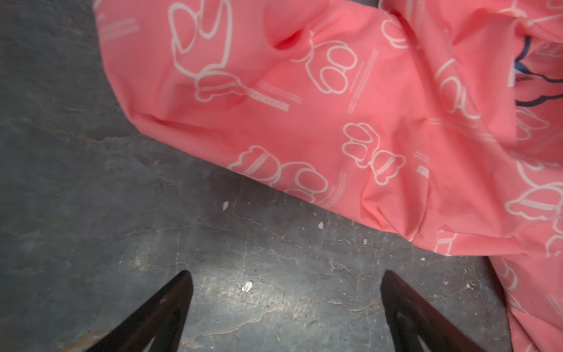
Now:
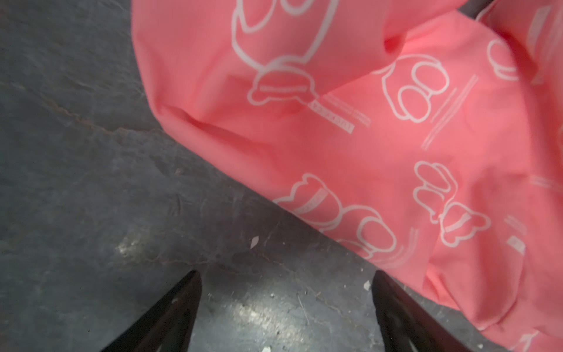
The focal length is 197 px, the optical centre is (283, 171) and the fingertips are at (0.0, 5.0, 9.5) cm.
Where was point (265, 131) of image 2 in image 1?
[217, 120]
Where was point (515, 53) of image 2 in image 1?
[404, 26]
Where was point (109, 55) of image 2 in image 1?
[88, 84]
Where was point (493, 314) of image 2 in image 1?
[415, 226]
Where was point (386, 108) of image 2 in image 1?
[313, 87]
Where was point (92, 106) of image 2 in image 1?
[82, 124]
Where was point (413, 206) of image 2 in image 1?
[342, 157]
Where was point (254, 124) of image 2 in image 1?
[207, 116]
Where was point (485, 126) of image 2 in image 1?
[392, 87]
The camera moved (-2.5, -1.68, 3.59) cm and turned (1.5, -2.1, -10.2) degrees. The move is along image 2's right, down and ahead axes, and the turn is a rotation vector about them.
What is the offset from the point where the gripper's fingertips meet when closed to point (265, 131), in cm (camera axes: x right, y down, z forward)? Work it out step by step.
Same point in image 1: (217, 120)
Lens distortion: small
With the camera's turn undone = (217, 120) rotated by (-1.5, 2.1, 10.2) degrees = (235, 116)
Parallax in x = 235 - 265 = -30 px
Pixels from centre = 235 - 283 = -48 px
Depth = (focal length * move right - pixels from centre * move ahead) / parallax = (197 * (-2.5) - (-48) * 3.59) / (-30) = (-492.5 - (-172.32)) / (-30) = -320.18 / (-30) = 10.7 cm
Right of the camera ~ -1.0 cm
Down from the camera ~ -2.0 cm
Offset = (right, down, depth) - fingertips = (-1.0, -2.0, 10.7) - (0.0, 5.0, 9.5) = (-1.0, -7.0, 1.2) cm
Would the fingertips close on that exact spot? no
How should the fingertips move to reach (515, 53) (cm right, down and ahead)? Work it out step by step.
Same point in image 1: (404, 26)
Lens distortion: small
With the camera's turn undone = (404, 26) rotated by (-1.5, 2.1, 10.2) degrees = (436, 55)
Parallax in x = 436 - 515 = -79 px
Pixels from centre = 436 - 283 = 153 px
Depth = (focal length * move right - pixels from centre * move ahead) / parallax = (197 * (-2.5) - 153 * 3.59) / (-79) = (-492.5 - 549.27) / (-79) = -1041.77 / (-79) = 13.2 cm
Right of the camera ~ 15.7 cm
Down from the camera ~ -7.4 cm
Offset = (right, down, depth) - fingertips = (15.7, -7.4, 13.2) - (0.0, 5.0, 9.5) = (15.7, -12.4, 3.7) cm
Would the fingertips close on that exact spot? no
